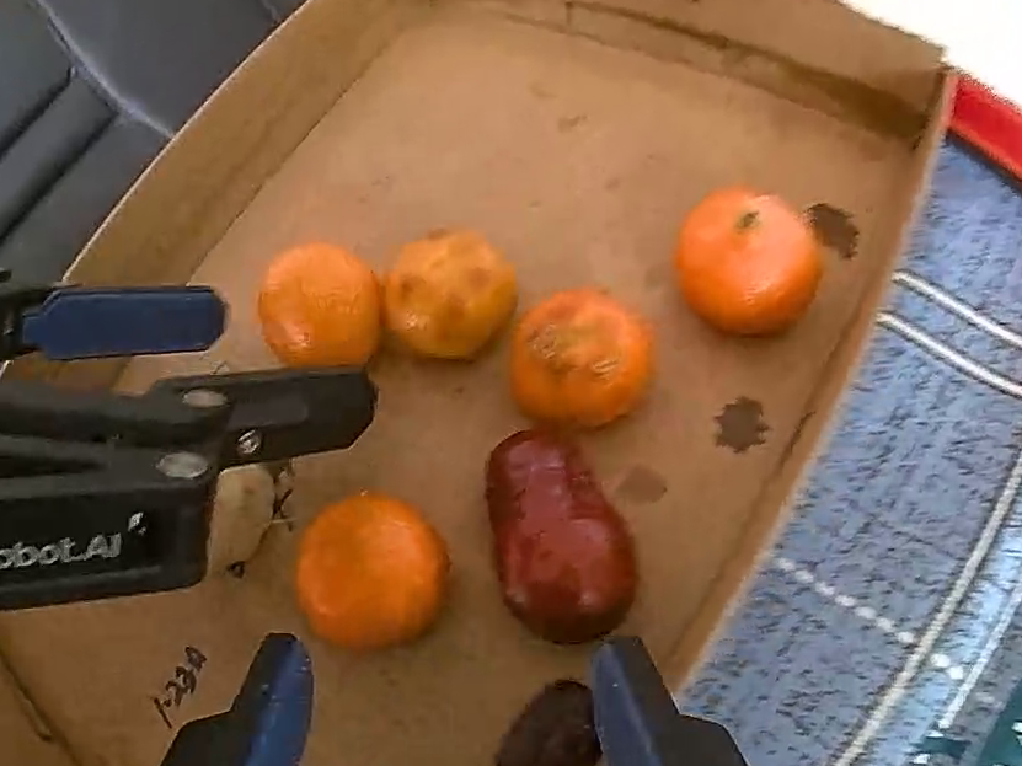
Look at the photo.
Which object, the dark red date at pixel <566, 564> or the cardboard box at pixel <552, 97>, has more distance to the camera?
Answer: the cardboard box
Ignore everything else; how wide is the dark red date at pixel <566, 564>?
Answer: 28 millimeters
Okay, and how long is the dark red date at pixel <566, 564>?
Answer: 46 millimeters
